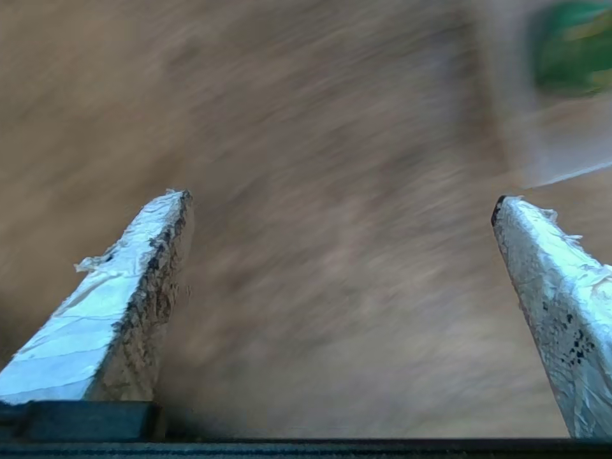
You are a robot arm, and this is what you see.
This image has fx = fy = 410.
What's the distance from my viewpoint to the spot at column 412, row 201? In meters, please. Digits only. 0.35
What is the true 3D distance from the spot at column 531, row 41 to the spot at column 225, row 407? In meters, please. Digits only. 0.48
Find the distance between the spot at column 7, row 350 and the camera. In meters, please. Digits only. 0.50
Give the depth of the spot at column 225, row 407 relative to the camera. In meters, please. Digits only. 0.50
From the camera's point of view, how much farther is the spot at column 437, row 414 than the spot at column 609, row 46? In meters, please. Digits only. 0.22
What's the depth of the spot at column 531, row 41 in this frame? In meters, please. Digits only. 0.28
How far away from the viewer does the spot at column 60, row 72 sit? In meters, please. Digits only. 0.34
